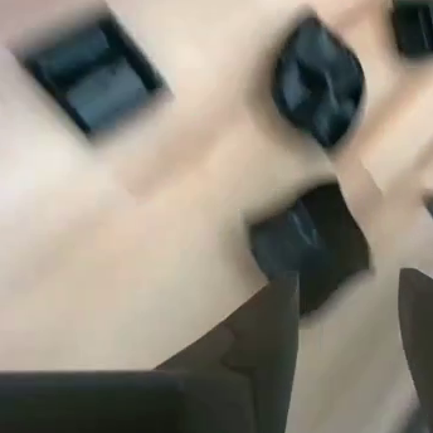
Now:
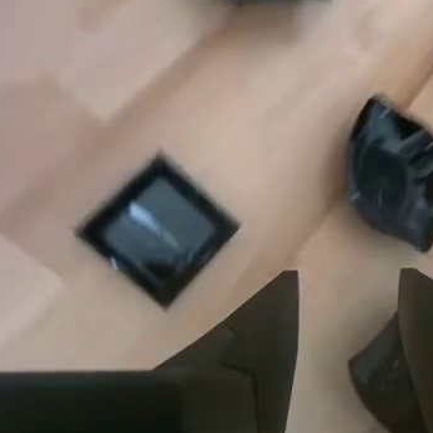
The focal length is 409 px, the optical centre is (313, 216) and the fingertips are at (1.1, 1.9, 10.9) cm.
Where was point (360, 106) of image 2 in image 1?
[297, 23]
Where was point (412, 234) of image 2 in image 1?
[322, 135]
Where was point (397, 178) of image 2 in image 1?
[317, 86]
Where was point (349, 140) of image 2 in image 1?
[282, 48]
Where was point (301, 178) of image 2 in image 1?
[233, 69]
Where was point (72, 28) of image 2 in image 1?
out of view
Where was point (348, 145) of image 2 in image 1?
[280, 52]
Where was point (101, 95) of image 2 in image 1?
out of view
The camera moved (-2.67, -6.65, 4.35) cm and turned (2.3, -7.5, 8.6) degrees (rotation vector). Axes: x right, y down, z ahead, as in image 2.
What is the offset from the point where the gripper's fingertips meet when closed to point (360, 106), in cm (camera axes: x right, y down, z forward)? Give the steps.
Same point in image 1: (297, 23)
Lens distortion: small
Without the rotation = (297, 23) rotated by (-2.3, 7.5, -8.6) degrees = (323, 43)
Disparity in y = 43 - 106 = -63 px
Pixels from centre = 43 - 216 = -173 px
Depth = (focal length * move down - pixels from centre * move ahead) / disparity = (409 * (-6.65) - (-173) * 4.35) / (-63) = (-2719.85 - (-752.55)) / (-63) = -1967.3 / (-63) = 31.2 cm
Right of the camera = (x - centre x) * depth / focal length = (360 - 313) * 31.2 / 409 = 3.6 cm
Down from the camera = (y - centre y) * depth / focal length = (106 - 216) * 31.2 / 409 = -8.4 cm
From the fingertips = (right, down, depth) - fingertips = (3.6, -8.4, 31.2) - (1.1, 1.9, 10.9) = (2.5, -10.3, 20.3) cm
Between the fingers? no
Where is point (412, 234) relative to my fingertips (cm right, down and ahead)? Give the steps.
Same point in image 1: (322, 135)
Lens distortion: small
Without the rotation = (322, 135) rotated by (-2.3, 7.5, -8.6) degrees = (364, 147)
Disparity in y = 147 - 234 = -87 px
Pixels from centre = 147 - 216 = -69 px
Depth = (focal length * move down - pixels from centre * move ahead) / disparity = (409 * (-6.65) - (-69) * 4.35) / (-87) = (-2719.85 - (-300.15)) / (-87) = -2419.7 / (-87) = 27.8 cm
Right of the camera = (x - centre x) * depth / focal length = (412 - 313) * 27.8 / 409 = 6.7 cm
Down from the camera = (y - centre y) * depth / focal length = (234 - 216) * 27.8 / 409 = 1.2 cm
From the fingertips = (right, down, depth) - fingertips = (6.7, 1.2, 27.8) - (1.1, 1.9, 10.9) = (5.6, -0.7, 16.9) cm
Between the fingers? no
